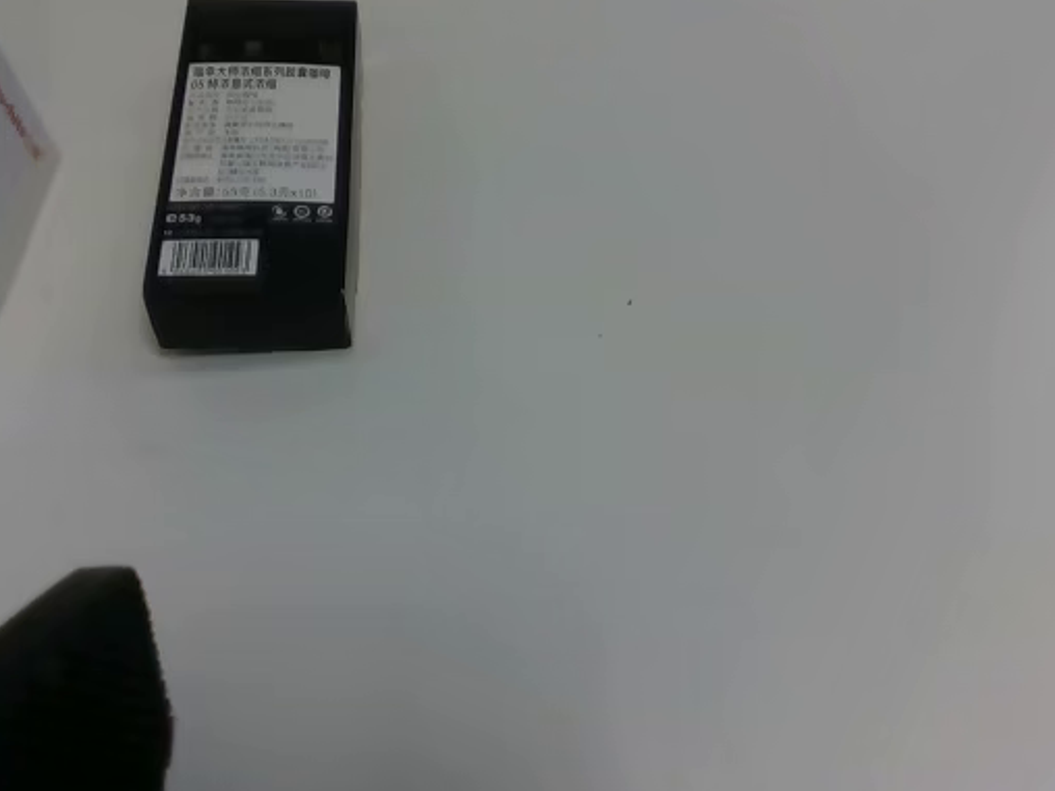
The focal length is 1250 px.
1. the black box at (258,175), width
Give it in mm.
68 mm wide.
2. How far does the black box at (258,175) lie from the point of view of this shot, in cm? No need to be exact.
I'd say 45 cm.
